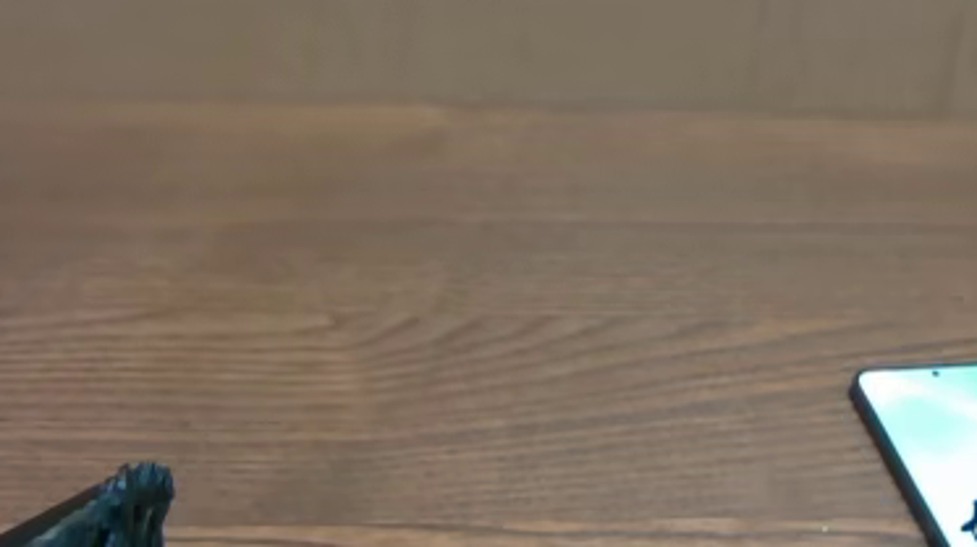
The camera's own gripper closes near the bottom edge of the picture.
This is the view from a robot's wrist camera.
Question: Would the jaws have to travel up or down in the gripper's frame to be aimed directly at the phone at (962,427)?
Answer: Down.

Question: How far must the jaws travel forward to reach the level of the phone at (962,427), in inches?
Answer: 7.8 inches.

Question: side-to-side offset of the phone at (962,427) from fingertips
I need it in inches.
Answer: 5.9 inches right.

